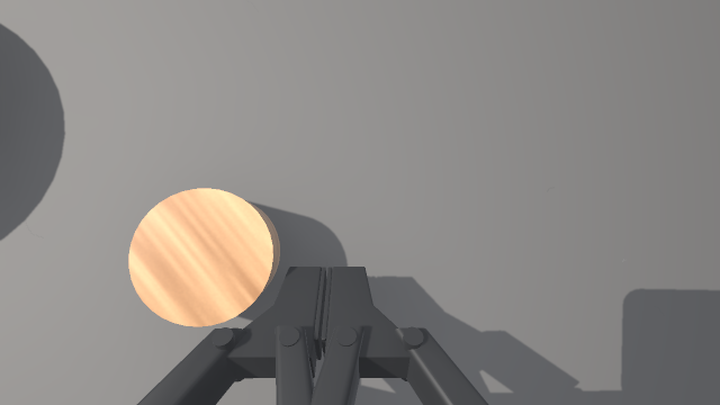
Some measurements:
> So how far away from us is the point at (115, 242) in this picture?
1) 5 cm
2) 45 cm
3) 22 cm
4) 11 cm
4
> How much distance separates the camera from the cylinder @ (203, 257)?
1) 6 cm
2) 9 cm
2
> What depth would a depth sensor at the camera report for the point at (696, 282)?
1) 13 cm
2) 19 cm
1
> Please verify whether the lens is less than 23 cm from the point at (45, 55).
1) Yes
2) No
1
